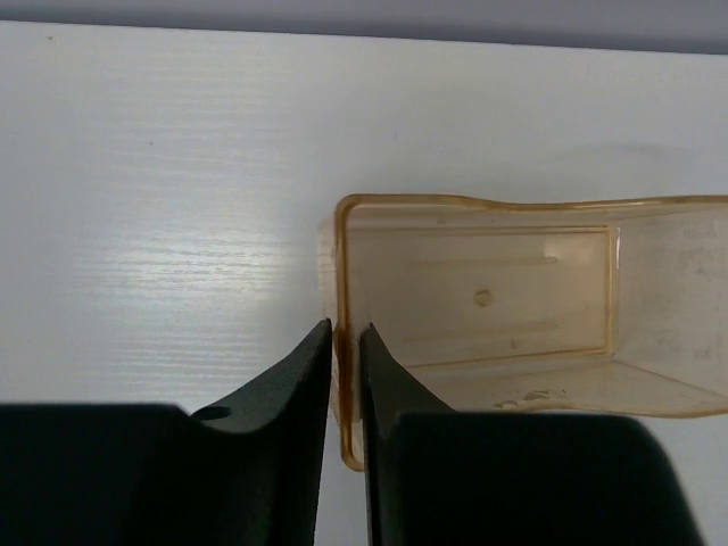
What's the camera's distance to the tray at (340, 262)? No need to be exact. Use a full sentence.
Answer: In this image, the depth of the tray at (340, 262) is roughly 202 mm.
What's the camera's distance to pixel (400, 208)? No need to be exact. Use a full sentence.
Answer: In this image, the depth of pixel (400, 208) is roughly 203 mm.
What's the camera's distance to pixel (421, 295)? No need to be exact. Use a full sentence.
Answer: In this image, the depth of pixel (421, 295) is roughly 207 mm.
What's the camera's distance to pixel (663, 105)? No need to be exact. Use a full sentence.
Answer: In this image, the depth of pixel (663, 105) is roughly 218 mm.
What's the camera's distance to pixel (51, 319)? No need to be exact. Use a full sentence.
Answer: In this image, the depth of pixel (51, 319) is roughly 196 mm.
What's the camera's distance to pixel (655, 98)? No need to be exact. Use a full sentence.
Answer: In this image, the depth of pixel (655, 98) is roughly 217 mm.
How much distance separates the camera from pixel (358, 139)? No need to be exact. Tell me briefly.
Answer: The range from the camera to pixel (358, 139) is 204 mm.
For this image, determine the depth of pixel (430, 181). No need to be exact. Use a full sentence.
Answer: The distance between the camera and pixel (430, 181) comes out to 209 mm.
